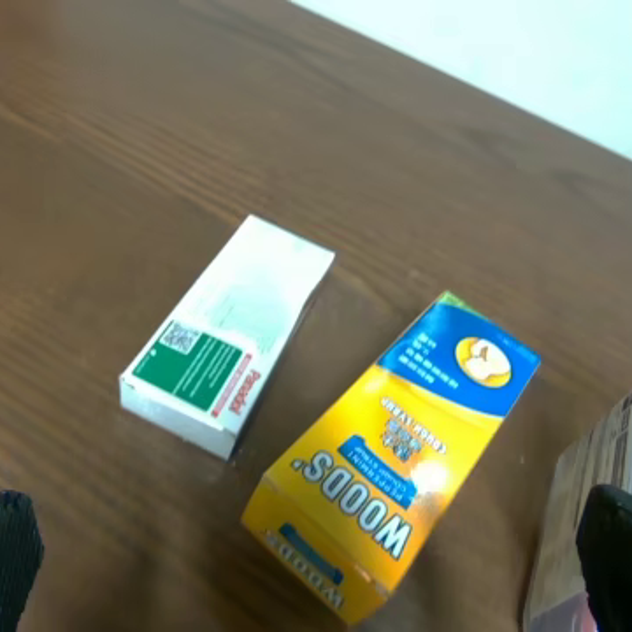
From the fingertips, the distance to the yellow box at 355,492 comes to 10.8 cm.
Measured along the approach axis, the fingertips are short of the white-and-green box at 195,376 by 12.6 cm.
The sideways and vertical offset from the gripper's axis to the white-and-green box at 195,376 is 4.0 cm left and 5.1 cm down.
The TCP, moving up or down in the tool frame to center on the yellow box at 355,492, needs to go 7.0 cm down.
